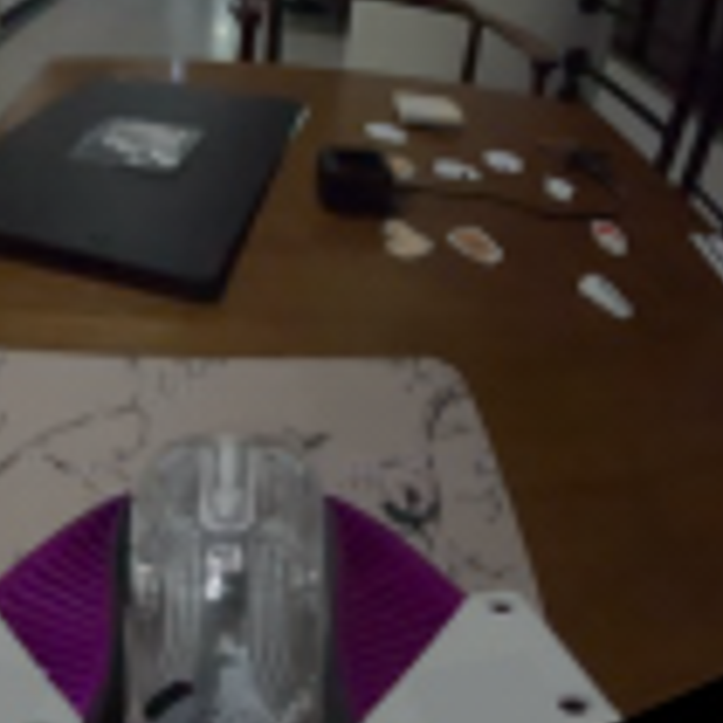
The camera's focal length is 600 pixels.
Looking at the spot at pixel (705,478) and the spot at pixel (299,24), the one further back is the spot at pixel (299,24).
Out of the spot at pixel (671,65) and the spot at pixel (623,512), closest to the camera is the spot at pixel (623,512).
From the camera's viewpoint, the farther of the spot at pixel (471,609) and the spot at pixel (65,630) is the spot at pixel (471,609).
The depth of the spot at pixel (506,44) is 150.8 cm.
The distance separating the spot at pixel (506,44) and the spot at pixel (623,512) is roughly 158.1 cm.
